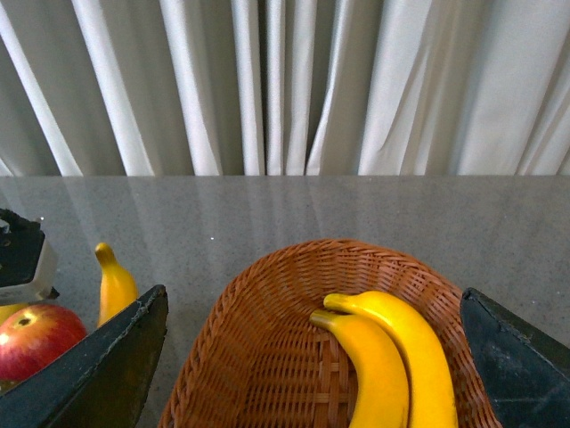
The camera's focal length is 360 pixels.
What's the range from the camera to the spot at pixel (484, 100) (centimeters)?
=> 58.0cm
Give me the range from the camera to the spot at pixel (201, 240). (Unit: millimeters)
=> 516mm
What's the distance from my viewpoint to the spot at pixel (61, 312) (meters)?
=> 0.306m
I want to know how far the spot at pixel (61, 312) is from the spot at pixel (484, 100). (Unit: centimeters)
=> 65.2cm
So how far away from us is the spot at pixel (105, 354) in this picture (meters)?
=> 0.070m
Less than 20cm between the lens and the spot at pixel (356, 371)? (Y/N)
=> N
